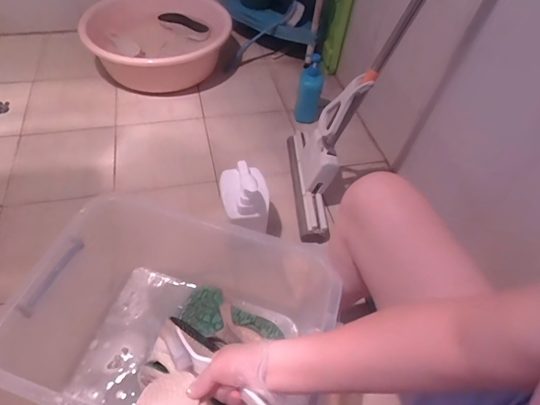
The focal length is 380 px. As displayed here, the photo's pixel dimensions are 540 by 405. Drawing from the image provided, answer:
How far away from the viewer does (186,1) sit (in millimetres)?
1432

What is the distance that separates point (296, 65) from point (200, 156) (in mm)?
673

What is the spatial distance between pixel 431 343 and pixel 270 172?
89.2 cm

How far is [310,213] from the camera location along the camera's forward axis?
1.018 meters

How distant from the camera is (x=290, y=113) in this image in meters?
1.308

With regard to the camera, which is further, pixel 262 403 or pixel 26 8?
pixel 26 8

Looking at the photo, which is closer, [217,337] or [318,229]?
[217,337]

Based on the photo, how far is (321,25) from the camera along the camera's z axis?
1.332 m

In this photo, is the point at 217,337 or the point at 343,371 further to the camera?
the point at 217,337

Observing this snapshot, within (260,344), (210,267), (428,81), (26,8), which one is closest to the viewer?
(260,344)

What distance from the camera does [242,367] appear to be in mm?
440

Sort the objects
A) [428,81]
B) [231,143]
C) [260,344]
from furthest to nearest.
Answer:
[231,143] → [428,81] → [260,344]

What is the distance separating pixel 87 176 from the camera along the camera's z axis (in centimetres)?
106.7

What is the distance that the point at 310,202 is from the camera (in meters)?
1.029

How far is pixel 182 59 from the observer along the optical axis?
4.140 feet

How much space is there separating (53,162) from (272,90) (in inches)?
29.17

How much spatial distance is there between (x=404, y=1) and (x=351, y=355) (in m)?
1.001

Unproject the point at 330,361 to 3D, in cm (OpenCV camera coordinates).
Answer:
(6.4, 17.0, 41.1)

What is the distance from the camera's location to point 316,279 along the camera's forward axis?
80.1 cm

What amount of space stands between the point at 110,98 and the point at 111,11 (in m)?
0.349

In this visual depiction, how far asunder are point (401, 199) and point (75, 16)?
1.725m

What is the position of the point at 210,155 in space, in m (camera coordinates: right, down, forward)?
(-0.192, -0.152, 1.207)

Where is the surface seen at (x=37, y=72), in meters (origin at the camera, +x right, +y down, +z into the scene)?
(-0.861, -0.482, 1.343)
